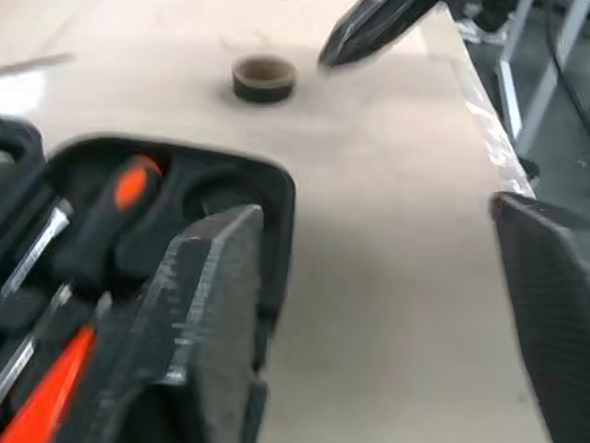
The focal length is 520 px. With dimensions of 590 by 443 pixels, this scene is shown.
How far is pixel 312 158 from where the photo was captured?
0.32 meters

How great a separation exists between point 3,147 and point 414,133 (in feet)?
0.82

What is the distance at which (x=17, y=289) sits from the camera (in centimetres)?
21.0

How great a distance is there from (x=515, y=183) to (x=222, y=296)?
0.990ft

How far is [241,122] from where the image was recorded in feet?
1.13

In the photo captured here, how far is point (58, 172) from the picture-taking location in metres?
0.26

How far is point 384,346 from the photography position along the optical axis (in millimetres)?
227

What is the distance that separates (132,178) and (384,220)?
13.4 centimetres

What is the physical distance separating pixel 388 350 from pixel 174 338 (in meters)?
0.18

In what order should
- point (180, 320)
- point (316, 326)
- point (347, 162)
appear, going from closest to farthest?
point (180, 320), point (316, 326), point (347, 162)

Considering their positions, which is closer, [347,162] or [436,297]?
[436,297]

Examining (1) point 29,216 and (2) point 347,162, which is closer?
(1) point 29,216

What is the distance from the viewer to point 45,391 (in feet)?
0.58

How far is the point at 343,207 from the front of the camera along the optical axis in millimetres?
292

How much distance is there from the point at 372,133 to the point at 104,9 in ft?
0.90

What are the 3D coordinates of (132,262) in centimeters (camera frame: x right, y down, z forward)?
(-6.9, 1.7, 22.6)

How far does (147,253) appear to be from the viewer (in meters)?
0.23

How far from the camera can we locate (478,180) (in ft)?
1.07

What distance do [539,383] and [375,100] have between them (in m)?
0.33

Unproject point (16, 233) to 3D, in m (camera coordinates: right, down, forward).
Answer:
(-0.119, 0.005, 0.230)

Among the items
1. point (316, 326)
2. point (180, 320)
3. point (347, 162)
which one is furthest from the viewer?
point (347, 162)

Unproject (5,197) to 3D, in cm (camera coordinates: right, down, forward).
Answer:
(-12.6, -1.1, 23.4)

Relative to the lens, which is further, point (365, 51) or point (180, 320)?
point (365, 51)
